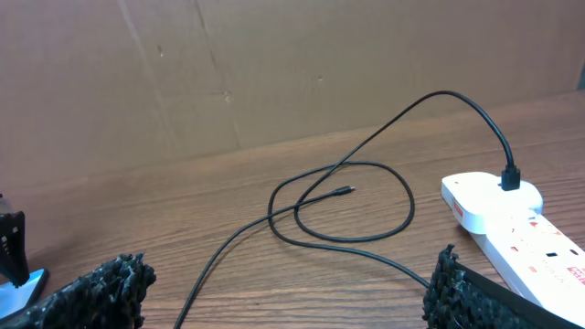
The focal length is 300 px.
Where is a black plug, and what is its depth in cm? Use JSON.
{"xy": [510, 174], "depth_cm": 26.8}
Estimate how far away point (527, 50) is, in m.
0.526
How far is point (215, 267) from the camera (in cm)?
34.8
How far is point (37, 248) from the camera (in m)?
0.472
